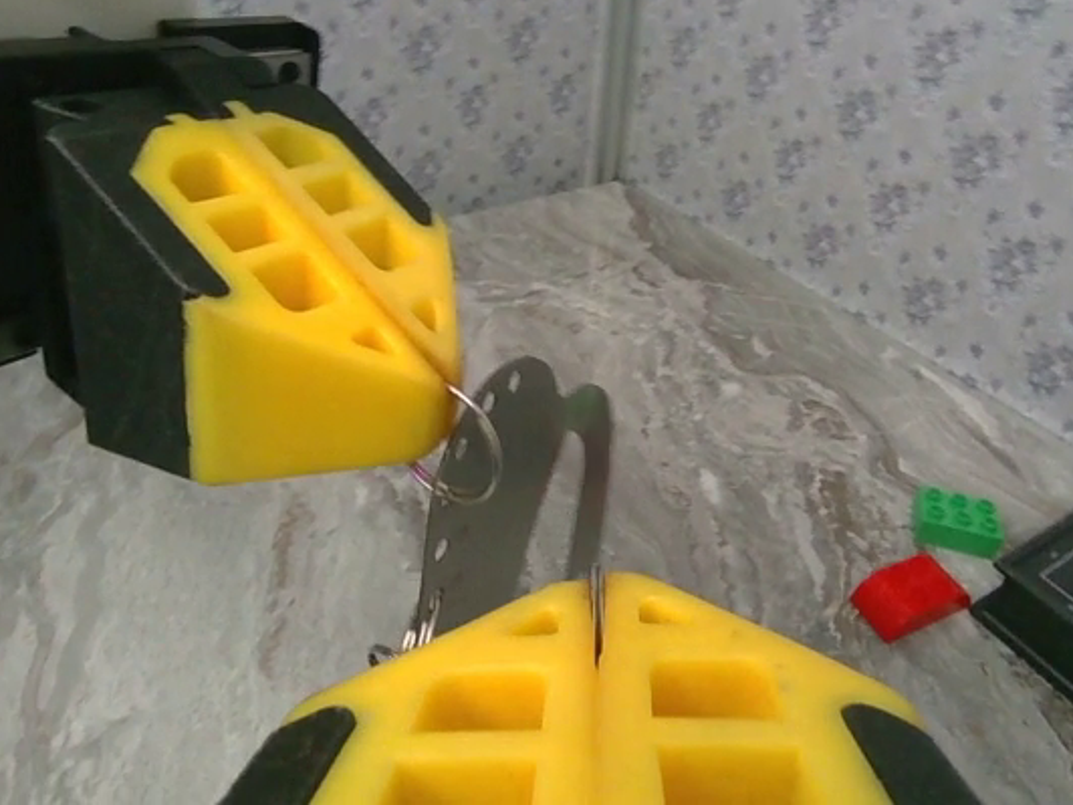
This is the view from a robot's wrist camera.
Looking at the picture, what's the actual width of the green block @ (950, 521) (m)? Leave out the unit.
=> 0.034
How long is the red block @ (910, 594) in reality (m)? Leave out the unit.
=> 0.056
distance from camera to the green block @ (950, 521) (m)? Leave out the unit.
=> 0.483
